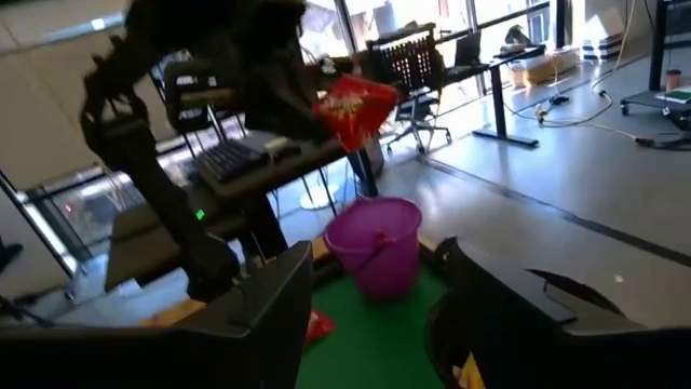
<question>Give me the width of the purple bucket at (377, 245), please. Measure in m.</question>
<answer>0.145</answer>
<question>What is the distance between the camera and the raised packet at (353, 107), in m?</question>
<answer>0.258</answer>
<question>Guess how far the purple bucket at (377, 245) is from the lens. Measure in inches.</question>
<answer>20.0</answer>
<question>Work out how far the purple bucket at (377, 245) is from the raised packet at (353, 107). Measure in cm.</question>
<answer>28.8</answer>
